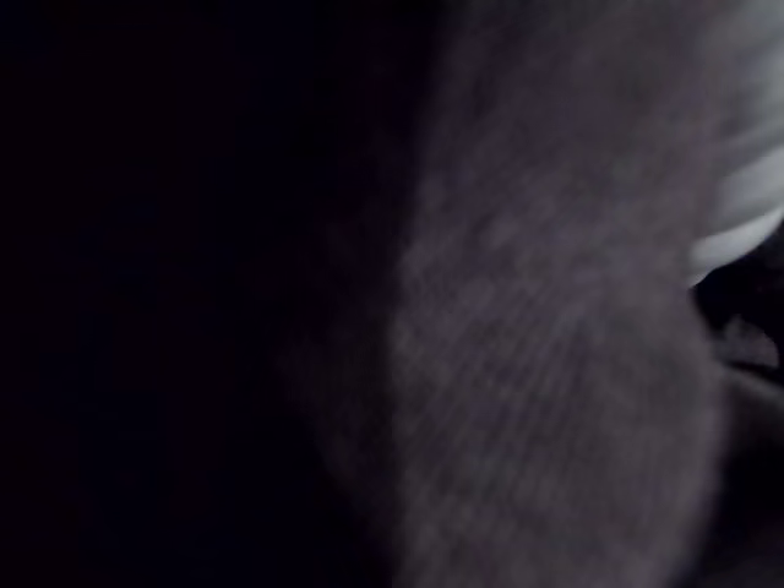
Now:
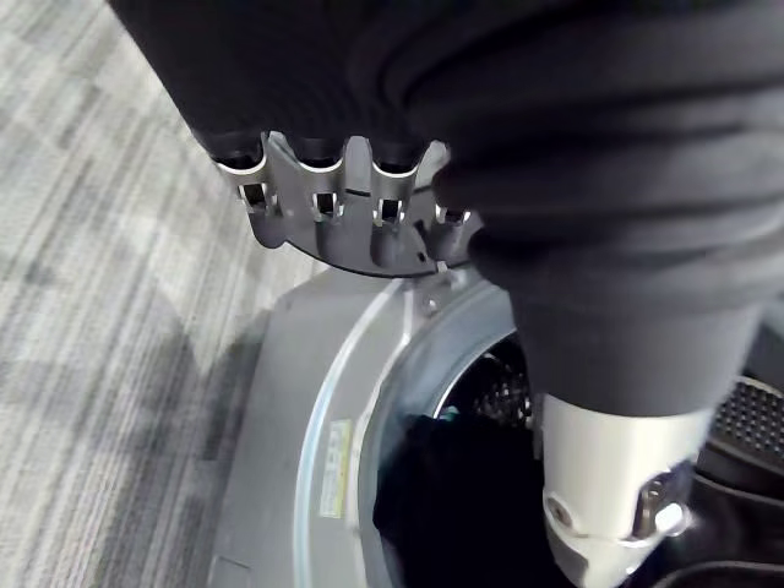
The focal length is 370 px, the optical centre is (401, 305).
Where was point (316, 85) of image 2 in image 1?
moved
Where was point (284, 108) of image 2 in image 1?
moved
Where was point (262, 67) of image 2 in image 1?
moved
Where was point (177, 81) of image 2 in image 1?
moved
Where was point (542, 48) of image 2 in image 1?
moved
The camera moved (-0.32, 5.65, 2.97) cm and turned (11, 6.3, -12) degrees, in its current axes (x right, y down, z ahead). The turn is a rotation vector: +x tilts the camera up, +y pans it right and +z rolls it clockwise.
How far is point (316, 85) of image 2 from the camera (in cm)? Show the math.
Match in image 1: it moved, so can't triangulate
Depth by eye ≈ 6.9 cm
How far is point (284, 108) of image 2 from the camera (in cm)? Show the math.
Match in image 1: it moved, so can't triangulate
Depth by eye ≈ 7.7 cm
